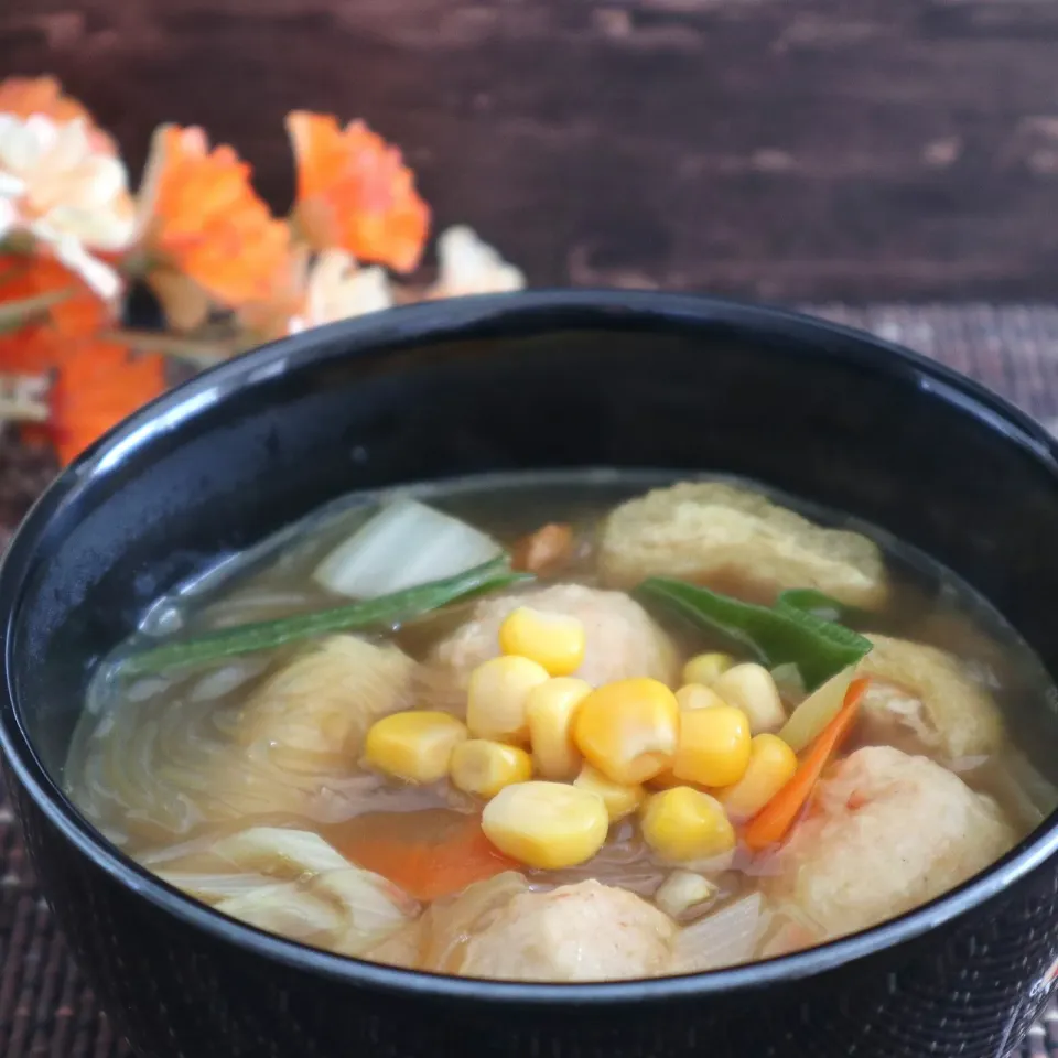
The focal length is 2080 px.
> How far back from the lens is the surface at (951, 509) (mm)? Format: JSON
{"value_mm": 225}
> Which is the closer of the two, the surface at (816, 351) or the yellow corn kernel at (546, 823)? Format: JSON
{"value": "yellow corn kernel at (546, 823)"}
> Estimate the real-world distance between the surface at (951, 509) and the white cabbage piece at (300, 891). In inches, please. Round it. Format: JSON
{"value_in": 3}
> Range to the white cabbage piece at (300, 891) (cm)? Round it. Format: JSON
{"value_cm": 19}
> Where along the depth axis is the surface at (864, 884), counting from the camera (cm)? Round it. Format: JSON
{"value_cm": 18}
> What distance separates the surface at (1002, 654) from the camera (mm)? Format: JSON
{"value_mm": 221}
